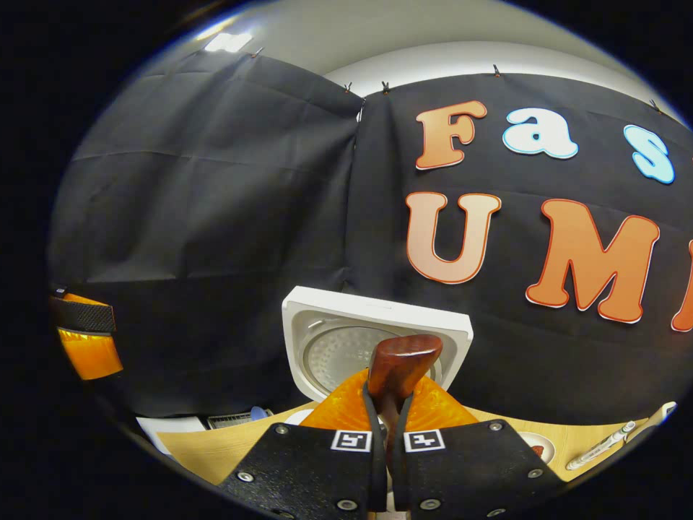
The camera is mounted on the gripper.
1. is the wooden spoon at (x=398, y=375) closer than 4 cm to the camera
no
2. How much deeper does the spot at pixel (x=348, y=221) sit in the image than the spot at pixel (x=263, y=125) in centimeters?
The range offset of the spot at pixel (x=348, y=221) beyond the spot at pixel (x=263, y=125) is 28.1 cm.
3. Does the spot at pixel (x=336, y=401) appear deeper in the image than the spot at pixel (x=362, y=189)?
no
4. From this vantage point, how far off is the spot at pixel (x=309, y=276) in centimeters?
By my estimate, the spot at pixel (x=309, y=276) is 82.6 cm from the camera.
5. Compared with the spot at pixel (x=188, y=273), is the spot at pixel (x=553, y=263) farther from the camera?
no
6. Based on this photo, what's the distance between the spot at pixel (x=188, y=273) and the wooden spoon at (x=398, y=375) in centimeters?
Measured in 3D, the distance from the spot at pixel (x=188, y=273) to the wooden spoon at (x=398, y=375) is 66.0 cm.
